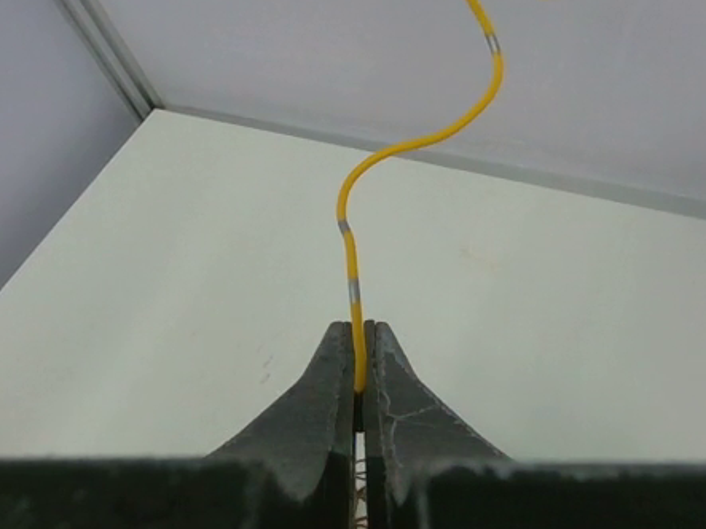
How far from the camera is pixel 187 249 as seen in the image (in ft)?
2.235

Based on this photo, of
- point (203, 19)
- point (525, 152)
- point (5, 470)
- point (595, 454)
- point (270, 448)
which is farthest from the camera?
point (203, 19)

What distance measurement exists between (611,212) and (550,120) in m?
0.094

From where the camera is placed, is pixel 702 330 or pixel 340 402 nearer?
pixel 340 402

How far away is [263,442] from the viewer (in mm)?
83

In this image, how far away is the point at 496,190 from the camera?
2.034 feet

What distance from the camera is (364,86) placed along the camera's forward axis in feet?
2.156

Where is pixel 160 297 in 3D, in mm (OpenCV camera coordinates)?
(-182, 31, 655)

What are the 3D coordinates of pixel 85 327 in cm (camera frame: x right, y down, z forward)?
(-25.3, 6.0, 65.6)

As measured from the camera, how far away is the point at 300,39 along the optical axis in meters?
0.647

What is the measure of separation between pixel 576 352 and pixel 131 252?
44.1 cm

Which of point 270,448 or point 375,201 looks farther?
point 375,201

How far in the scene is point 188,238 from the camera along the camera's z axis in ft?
2.265

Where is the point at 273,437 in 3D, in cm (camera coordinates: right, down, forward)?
(-1.0, 2.1, 8.5)

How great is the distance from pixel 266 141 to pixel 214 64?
100 millimetres

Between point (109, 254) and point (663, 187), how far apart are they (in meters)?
0.531

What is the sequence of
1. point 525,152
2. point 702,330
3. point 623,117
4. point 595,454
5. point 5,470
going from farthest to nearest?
1. point 525,152
2. point 623,117
3. point 702,330
4. point 595,454
5. point 5,470

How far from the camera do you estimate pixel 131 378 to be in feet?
1.991

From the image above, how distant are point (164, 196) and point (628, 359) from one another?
48.8 centimetres

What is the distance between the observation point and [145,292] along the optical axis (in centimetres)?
66.2

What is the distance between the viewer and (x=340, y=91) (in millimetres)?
679

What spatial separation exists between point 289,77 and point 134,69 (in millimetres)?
233

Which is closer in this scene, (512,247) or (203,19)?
(512,247)
